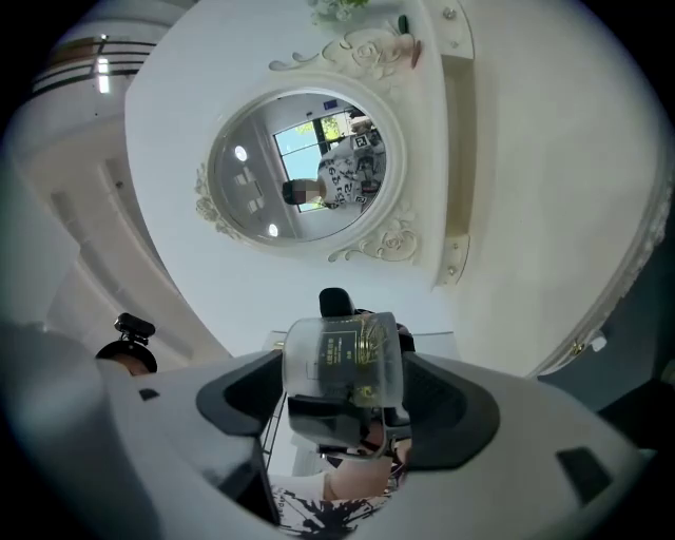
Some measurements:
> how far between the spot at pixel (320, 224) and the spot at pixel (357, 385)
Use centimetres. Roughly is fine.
~52 cm
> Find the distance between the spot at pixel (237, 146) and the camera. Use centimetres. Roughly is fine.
~38 cm
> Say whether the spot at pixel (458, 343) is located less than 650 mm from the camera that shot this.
yes
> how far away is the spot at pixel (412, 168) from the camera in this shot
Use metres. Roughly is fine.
~0.34 m
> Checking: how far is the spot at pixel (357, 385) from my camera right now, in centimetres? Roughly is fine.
~9 cm
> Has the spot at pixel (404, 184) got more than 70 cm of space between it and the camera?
no
